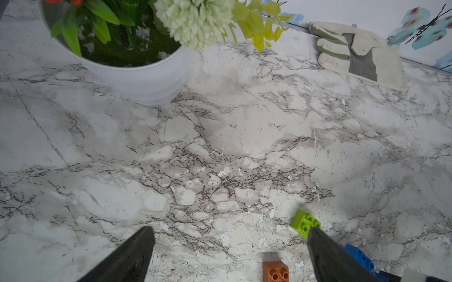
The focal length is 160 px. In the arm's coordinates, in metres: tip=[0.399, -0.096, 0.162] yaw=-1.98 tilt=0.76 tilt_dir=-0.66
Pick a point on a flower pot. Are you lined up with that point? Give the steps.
Flower pot: at (136, 77)
Spot straight below the gripper: (205, 207)
Error right in the picture ≈ -0.077 m
Error up in the picture ≈ 0.117 m
Picture right, in the arm's axes = (cos(yaw), sin(yaw)) = (cos(-1.98), sin(-1.98)) = (-0.398, -0.917)
Picture up, in the arm's axes = (-sin(yaw), cos(yaw)) = (0.917, -0.398)
Move = error right × picture right + error up × picture up = -0.077 × (-0.398, -0.917) + 0.117 × (0.917, -0.398) = (0.138, 0.024) m
Target = tip + move = (0.399, -0.096) + (0.138, 0.024) = (0.537, -0.072) m
Distance to move = √(0.138² + 0.024²) = 0.140 m
Lined up (within 0.02 m)? 0.140 ≥ 0.02, so no
